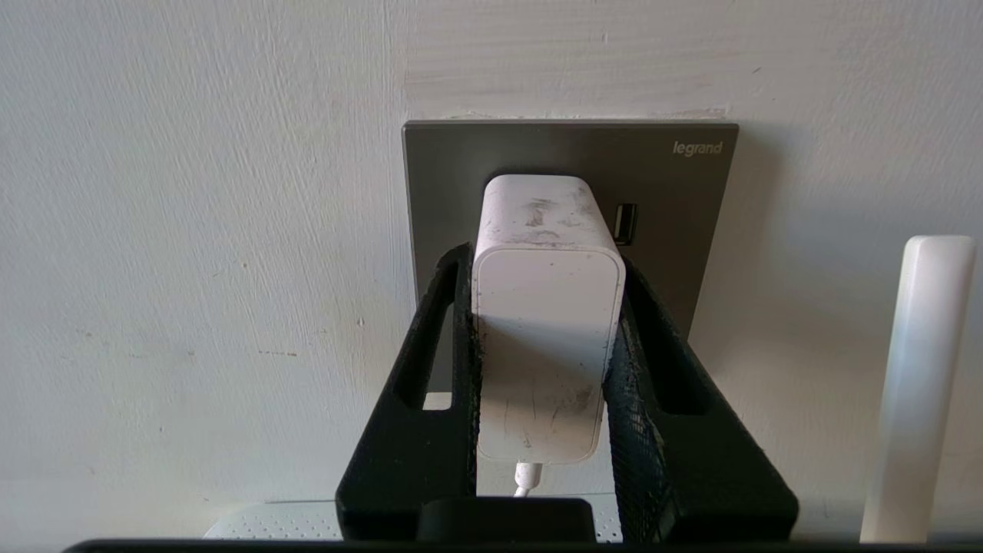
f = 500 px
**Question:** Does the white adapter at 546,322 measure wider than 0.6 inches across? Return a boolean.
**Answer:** True

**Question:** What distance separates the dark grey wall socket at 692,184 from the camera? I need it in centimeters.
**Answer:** 13.8 centimeters

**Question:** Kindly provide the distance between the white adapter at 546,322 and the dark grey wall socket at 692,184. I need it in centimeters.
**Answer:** 6.8 centimeters

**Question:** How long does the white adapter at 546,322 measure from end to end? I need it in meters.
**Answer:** 0.071 meters

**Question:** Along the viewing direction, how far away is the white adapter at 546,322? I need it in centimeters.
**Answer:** 10.1 centimeters

